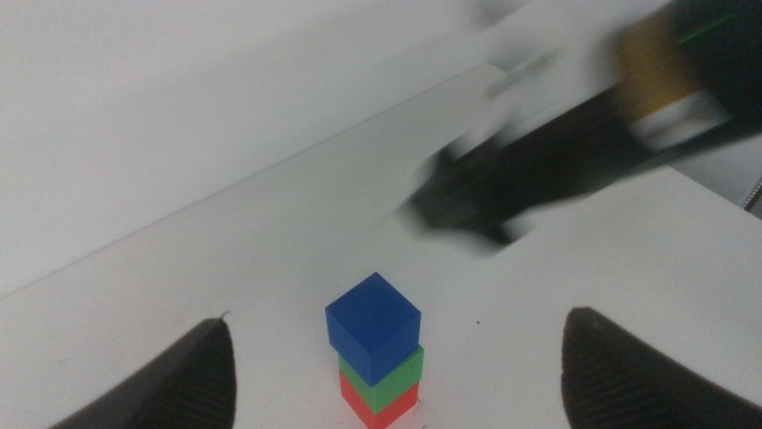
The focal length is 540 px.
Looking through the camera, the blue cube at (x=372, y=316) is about 39.8 cm away.
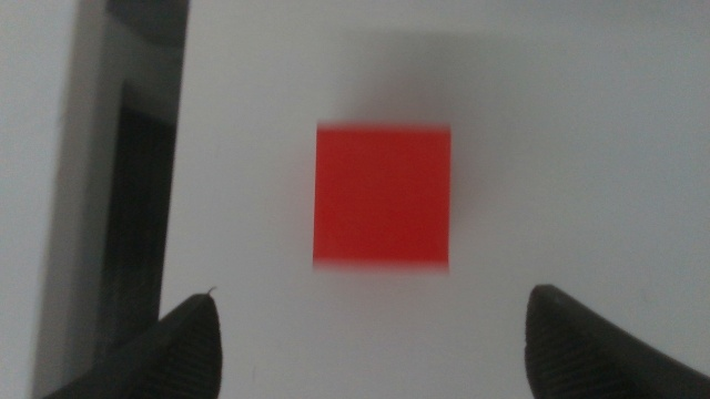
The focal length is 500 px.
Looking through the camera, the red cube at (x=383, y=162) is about 18.4 cm away.
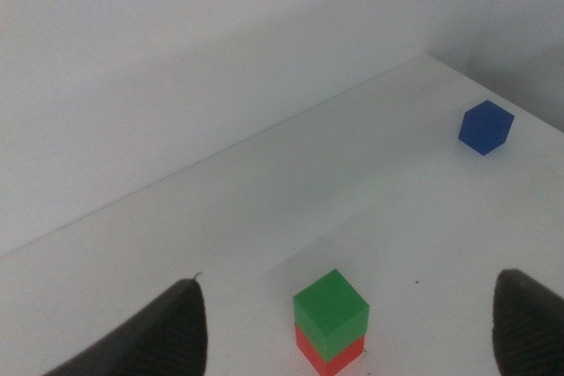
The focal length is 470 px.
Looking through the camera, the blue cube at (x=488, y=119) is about 66.7 cm away.
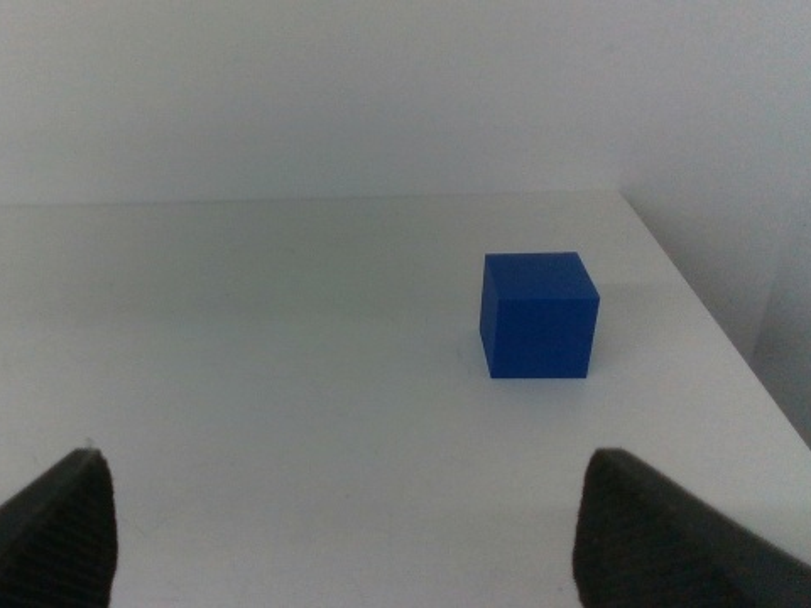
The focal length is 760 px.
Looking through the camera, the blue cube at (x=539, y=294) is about 39.0 cm away.
